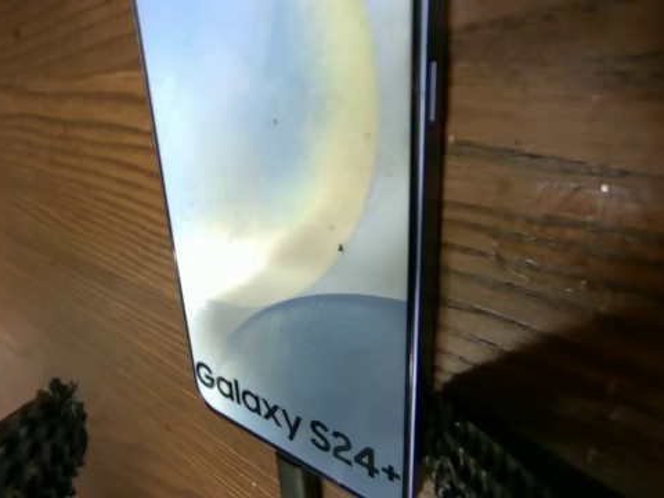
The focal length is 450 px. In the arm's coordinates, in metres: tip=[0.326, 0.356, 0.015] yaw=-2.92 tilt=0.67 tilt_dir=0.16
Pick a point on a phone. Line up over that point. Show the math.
Phone: at (296, 82)
Spot straight below the gripper: (309, 373)
Gap right in the picture ≈ -0.006 m
Gap up in the picture ≈ 0.065 m
Picture right, in the arm's axes = (cos(yaw), sin(yaw)) = (cos(-2.92), sin(-2.92)) = (-0.976, -0.220)
Picture up, in the arm's axes = (-sin(yaw), cos(yaw)) = (0.220, -0.976)
Move = gap right * picture right + gap up * picture up = -0.006 * (-0.976, -0.220) + 0.065 * (0.220, -0.976) = (0.020, -0.062) m
New position = tip + move = (0.326, 0.356) + (0.020, -0.062) = (0.346, 0.294) m
Length of the move = sqrt(0.020^2 + (-0.062)^2) = 0.065 m
Lined up before moving (within 0.02 m)? 0.065 >= 0.02, so no
